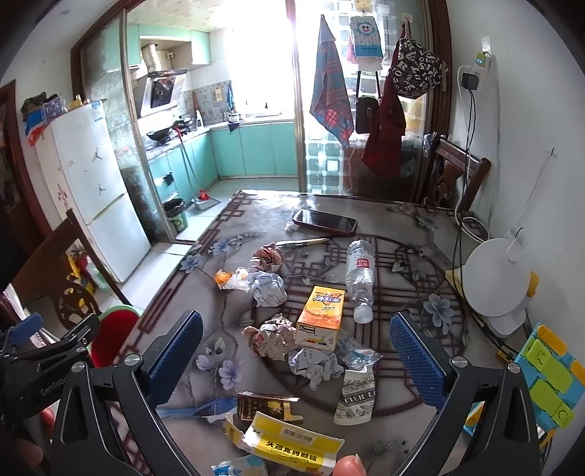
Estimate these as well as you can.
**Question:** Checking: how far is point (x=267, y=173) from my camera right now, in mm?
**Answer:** 2796 millimeters.

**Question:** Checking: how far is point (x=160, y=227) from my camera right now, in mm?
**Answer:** 1820 millimeters.

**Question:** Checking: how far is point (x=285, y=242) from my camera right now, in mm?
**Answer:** 551 millimeters.

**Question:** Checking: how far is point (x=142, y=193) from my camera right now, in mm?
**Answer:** 1606 millimeters.

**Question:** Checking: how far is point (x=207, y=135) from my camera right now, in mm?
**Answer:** 2475 millimeters.

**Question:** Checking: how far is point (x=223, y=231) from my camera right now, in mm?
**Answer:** 619 millimeters.

